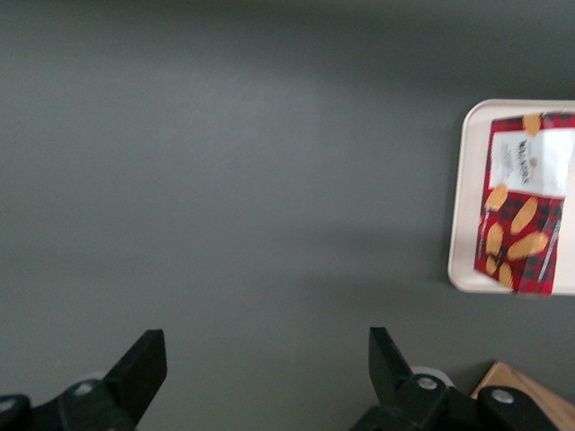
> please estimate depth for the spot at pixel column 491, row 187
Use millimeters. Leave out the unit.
462
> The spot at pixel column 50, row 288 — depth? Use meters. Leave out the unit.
0.544
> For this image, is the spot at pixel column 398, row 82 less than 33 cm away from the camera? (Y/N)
N
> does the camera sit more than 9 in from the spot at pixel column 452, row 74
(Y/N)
Y
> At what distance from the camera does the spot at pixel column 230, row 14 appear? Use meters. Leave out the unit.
0.461
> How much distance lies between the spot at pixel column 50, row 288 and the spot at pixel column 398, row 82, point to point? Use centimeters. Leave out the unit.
60.4
